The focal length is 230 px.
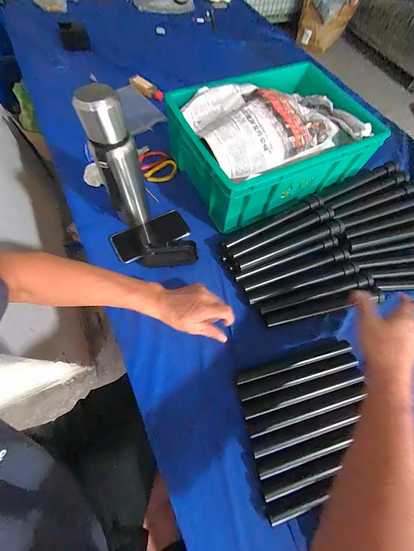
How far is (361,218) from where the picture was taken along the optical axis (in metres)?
0.521

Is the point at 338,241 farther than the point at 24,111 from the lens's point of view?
No

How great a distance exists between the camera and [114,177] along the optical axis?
1.329 ft

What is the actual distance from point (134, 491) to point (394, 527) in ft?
1.328

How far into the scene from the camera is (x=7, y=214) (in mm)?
1076

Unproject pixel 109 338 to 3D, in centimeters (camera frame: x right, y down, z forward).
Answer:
(-46.3, 30.0, 109.3)

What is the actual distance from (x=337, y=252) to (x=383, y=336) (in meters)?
0.238

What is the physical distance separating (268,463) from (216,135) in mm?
558

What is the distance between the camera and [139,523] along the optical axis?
0.397 meters

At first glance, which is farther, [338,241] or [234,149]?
[338,241]

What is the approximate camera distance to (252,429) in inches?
14.14

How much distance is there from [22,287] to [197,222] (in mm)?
353

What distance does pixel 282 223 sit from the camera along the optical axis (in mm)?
494

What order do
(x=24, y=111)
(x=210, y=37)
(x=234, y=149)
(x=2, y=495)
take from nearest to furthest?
(x=2, y=495)
(x=234, y=149)
(x=24, y=111)
(x=210, y=37)

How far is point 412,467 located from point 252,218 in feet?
1.515

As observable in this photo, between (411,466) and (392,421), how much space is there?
3.8 cm

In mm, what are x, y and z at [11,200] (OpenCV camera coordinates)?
(-910, -351, 1076)

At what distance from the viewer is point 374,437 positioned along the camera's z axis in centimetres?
24.6

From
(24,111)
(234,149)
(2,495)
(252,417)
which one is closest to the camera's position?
(2,495)

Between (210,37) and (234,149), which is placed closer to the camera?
(234,149)

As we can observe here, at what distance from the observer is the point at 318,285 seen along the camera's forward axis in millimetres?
470

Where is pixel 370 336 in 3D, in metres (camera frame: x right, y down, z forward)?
(0.222, 0.084, 0.314)

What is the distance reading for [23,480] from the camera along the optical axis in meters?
0.242
